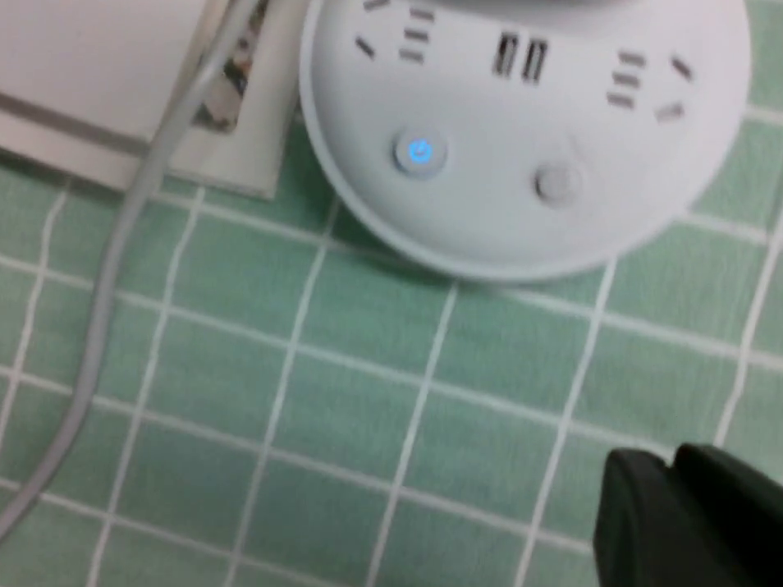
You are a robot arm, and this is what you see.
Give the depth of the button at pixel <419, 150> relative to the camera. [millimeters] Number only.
225

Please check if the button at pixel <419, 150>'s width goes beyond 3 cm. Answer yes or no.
No

